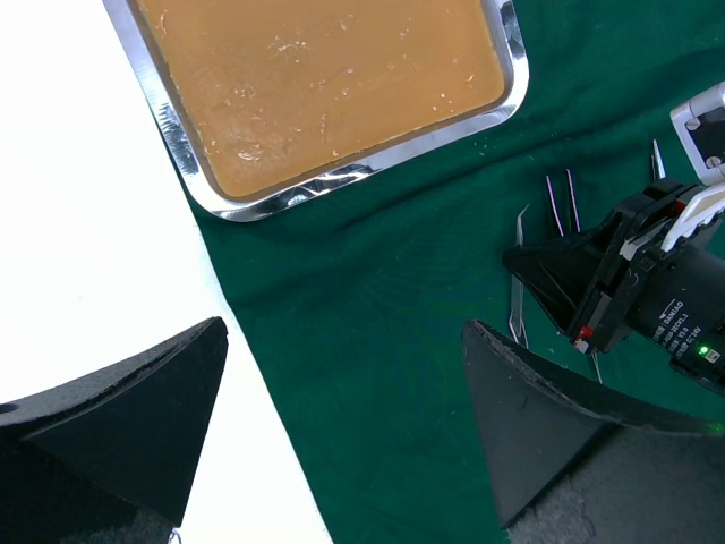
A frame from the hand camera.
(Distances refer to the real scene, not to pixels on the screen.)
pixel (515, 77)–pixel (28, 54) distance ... 32 centimetres
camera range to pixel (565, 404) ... 8 centimetres
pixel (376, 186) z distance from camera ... 32 centimetres
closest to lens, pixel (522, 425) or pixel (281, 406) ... pixel (522, 425)
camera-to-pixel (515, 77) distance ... 33 centimetres
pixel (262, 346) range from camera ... 32 centimetres
